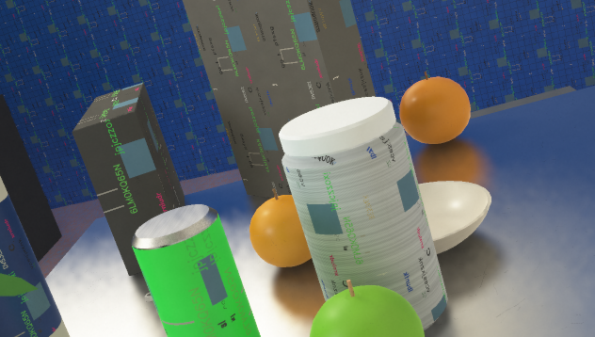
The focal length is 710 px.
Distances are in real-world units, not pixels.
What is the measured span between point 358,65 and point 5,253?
1.192 feet

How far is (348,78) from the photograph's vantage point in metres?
0.691

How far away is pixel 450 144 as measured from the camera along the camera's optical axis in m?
0.833

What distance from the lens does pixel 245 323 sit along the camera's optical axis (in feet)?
1.396

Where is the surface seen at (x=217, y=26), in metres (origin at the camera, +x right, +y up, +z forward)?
(-0.087, 0.155, 0.777)

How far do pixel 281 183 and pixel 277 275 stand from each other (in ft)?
0.635

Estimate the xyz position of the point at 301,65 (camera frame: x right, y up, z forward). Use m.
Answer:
(0.004, 0.101, 0.697)

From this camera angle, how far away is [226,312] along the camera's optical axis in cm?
41.5

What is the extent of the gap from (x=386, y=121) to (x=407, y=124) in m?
0.394

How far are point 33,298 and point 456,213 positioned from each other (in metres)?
0.355

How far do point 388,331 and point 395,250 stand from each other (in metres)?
0.069

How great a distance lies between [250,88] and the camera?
0.778 metres

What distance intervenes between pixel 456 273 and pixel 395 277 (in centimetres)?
10.2

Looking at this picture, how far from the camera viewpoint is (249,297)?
60.5cm

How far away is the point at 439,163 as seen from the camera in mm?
783

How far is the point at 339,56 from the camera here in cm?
68.2

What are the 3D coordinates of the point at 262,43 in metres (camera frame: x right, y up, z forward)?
(-0.036, 0.129, 0.730)

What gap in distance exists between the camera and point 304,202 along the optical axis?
0.458 m
